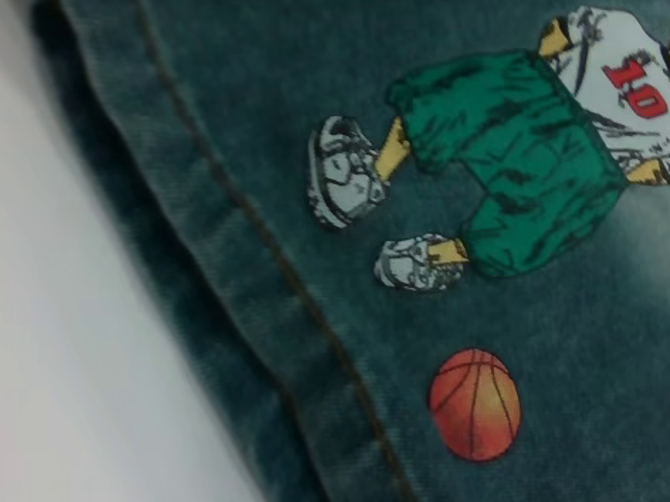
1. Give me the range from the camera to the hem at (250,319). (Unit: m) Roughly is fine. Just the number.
0.19
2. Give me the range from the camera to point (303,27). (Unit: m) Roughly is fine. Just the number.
0.21
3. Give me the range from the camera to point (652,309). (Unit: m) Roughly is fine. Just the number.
0.25
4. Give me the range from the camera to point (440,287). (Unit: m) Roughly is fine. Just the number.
0.22
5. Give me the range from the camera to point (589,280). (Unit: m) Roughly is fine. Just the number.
0.24
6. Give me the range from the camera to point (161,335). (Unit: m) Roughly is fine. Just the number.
0.18
